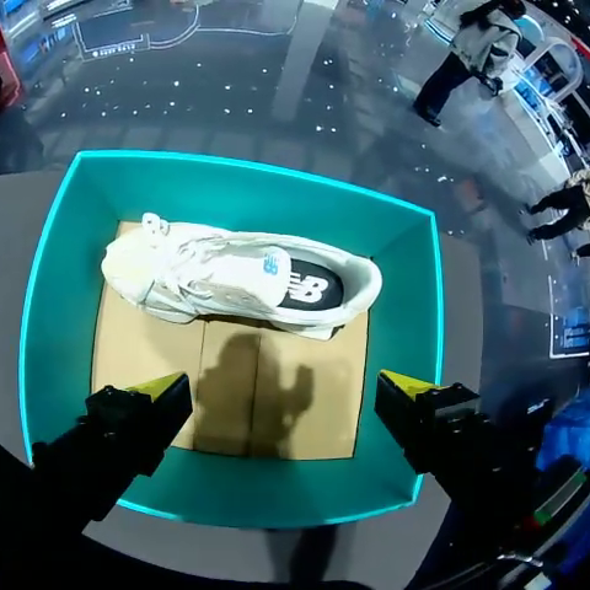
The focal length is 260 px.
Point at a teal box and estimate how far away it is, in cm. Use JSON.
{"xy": [110, 187], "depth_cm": 22.3}
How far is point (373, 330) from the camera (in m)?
0.324
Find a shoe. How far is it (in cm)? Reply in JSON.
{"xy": [181, 271], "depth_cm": 21.2}
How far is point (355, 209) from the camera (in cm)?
24.5
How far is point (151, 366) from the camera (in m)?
0.269
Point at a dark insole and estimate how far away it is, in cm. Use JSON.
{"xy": [315, 288], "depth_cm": 28.3}
